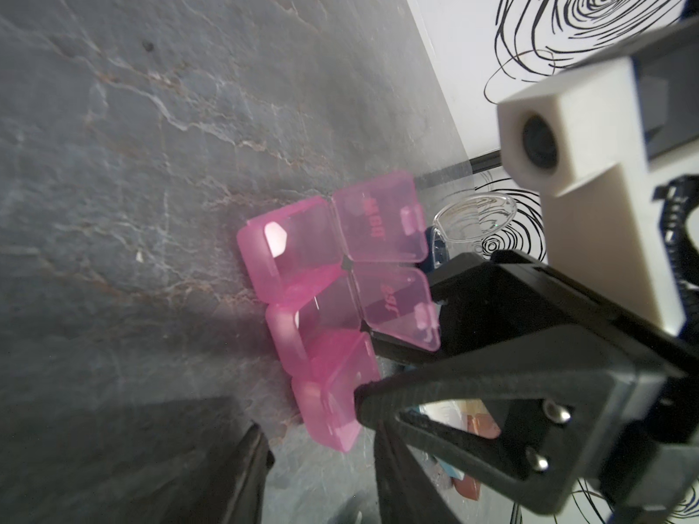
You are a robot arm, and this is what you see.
Measured point to point, the surface at <168, 214> and the surface at <264, 331> are 0.052 meters apart.
Comparing the surface at <264, 331> with the surface at <80, 274>, the nearer to the camera is the surface at <80, 274>.
In camera coordinates, the surface at <92, 169> has a depth of 0.067 meters.
